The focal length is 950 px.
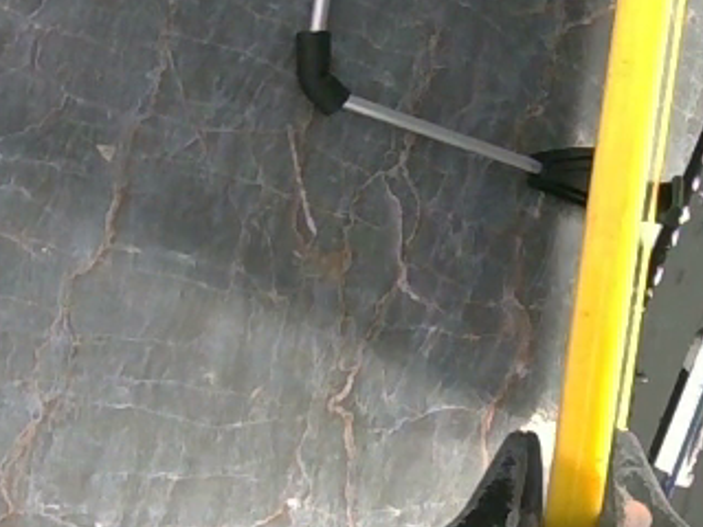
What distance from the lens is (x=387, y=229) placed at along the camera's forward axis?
1.086 feet

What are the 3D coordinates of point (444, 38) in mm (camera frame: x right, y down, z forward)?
(34, -79, 343)

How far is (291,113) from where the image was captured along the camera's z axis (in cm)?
31.2

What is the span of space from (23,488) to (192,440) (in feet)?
0.151

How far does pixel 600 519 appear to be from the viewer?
0.102 metres

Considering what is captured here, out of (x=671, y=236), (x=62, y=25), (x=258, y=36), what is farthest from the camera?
(x=671, y=236)

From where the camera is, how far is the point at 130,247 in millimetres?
286

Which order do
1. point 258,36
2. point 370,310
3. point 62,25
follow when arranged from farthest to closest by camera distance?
point 370,310
point 258,36
point 62,25

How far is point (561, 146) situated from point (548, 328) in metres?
0.073

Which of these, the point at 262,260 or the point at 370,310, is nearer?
the point at 262,260

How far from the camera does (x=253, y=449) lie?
1.004 ft

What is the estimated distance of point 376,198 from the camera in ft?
1.078

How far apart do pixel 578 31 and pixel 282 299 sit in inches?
6.58

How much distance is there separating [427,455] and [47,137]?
0.159 meters

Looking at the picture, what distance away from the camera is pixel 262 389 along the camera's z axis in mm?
307

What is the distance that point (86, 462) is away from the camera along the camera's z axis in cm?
28.0

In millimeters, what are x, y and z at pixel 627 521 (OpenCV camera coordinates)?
(30, 28, 98)

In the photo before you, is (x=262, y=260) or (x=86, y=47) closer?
(x=86, y=47)

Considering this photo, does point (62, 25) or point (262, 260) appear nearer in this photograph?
point (62, 25)

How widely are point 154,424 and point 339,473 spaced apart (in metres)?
0.065

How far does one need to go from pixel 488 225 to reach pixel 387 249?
4.6cm

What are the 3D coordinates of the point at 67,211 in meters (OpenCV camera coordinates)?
(-0.072, -0.013, 0.277)

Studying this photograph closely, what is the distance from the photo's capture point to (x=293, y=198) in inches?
12.28
